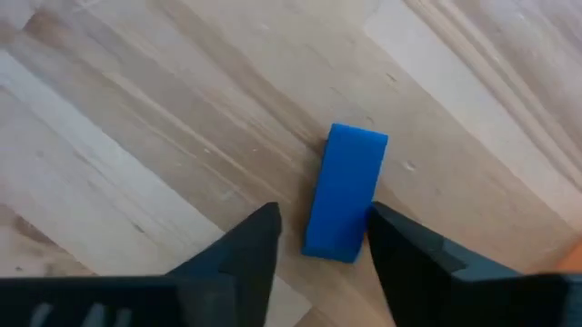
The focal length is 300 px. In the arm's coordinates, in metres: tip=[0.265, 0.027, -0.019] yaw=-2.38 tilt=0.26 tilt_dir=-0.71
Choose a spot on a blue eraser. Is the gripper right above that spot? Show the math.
Blue eraser: at (347, 183)
Going straight down, the gripper lands at: (325, 214)
Gap right in the image: about 0.006 m
Gap up in the image: about 0.014 m
Image right, in the arm's axes = (cos(yaw), sin(yaw)) = (cos(-2.38), sin(-2.38)) = (-0.724, -0.690)
Image up, in the arm's axes = (-sin(yaw), cos(yaw)) = (0.690, -0.724)
Move = gap right * image right + gap up * image up = 0.006 * (-0.724, -0.690) + 0.014 * (0.690, -0.724) = (0.005, -0.014) m
Target = tip + move = (0.265, 0.027) + (0.005, -0.014) = (0.270, 0.013) m
Length of the move = sqrt(0.005^2 + (-0.014)^2) = 0.015 m
Lined up (within 0.02 m)? 0.015 < 0.02, so yes
